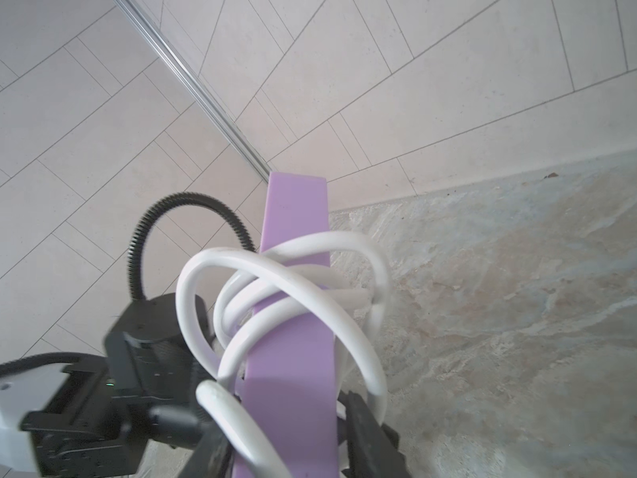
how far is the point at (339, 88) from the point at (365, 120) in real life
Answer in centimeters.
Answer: 6.9cm
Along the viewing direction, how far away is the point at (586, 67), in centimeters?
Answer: 31.1cm
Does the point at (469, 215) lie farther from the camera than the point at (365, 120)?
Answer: no
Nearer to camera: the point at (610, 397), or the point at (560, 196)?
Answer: the point at (610, 397)
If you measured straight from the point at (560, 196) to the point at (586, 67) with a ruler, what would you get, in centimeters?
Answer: 12.2cm
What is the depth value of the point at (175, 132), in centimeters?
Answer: 70.1cm
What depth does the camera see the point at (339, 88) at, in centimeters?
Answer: 48.3cm
